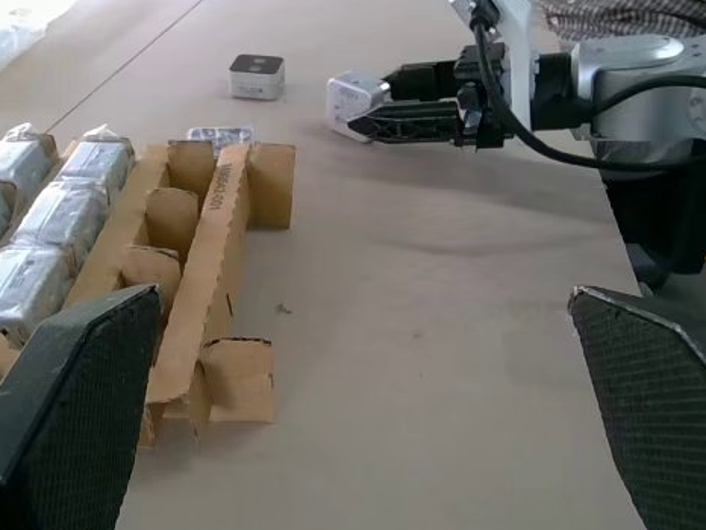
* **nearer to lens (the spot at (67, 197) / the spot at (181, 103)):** The spot at (67, 197)
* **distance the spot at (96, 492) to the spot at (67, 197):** 23 cm
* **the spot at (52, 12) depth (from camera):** 56 cm
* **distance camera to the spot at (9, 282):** 22 cm
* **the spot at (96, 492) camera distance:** 7 cm
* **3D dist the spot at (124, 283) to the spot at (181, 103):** 25 cm
